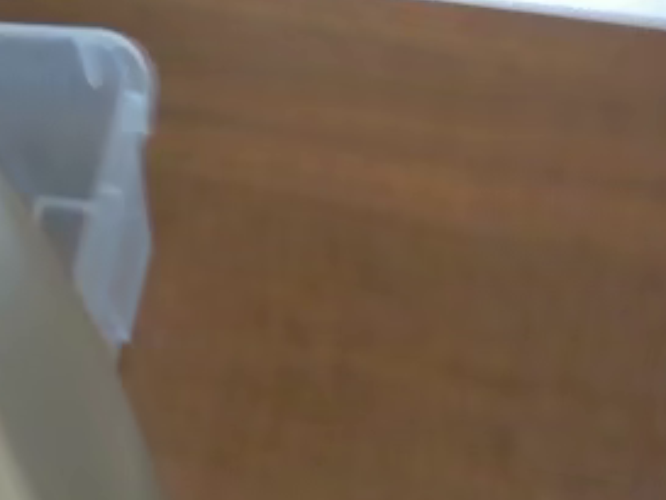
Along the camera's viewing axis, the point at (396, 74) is 483 mm out.
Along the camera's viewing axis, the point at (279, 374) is 402 mm out.
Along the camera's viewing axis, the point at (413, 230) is 441 mm out.
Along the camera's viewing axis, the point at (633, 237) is 445 mm out.
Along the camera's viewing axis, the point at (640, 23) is 501 mm out.
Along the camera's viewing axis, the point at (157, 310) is 413 mm out.
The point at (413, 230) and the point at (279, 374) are 107 mm apart.
